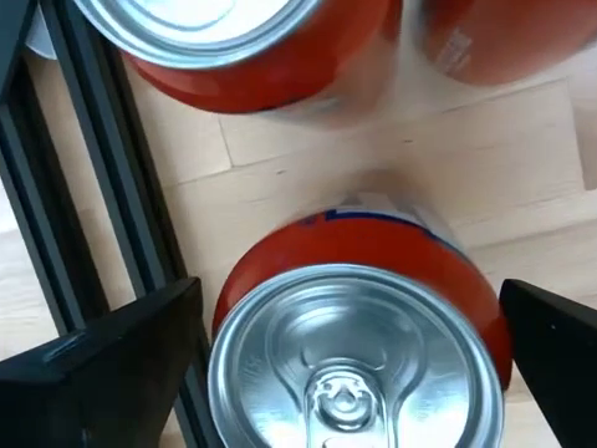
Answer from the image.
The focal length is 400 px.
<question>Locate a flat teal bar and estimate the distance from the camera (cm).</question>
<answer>I can't answer that: there isn't a flat teal bar in the photo.</answer>
